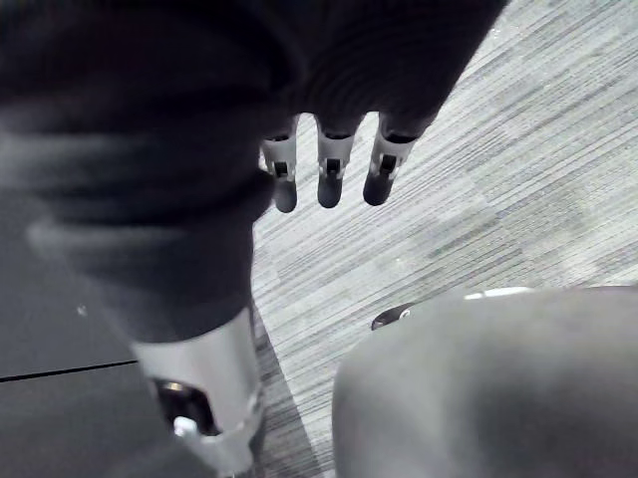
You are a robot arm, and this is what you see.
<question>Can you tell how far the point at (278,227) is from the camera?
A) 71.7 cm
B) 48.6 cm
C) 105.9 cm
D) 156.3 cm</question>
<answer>A</answer>
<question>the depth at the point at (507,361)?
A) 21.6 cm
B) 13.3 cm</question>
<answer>B</answer>
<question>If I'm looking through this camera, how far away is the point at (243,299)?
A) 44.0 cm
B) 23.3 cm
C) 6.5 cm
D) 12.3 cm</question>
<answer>C</answer>
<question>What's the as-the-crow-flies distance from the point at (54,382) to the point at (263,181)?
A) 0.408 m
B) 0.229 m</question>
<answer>A</answer>
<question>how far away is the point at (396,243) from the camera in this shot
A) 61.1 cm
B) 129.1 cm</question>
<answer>A</answer>
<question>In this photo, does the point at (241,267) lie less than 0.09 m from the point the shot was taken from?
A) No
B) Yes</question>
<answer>B</answer>
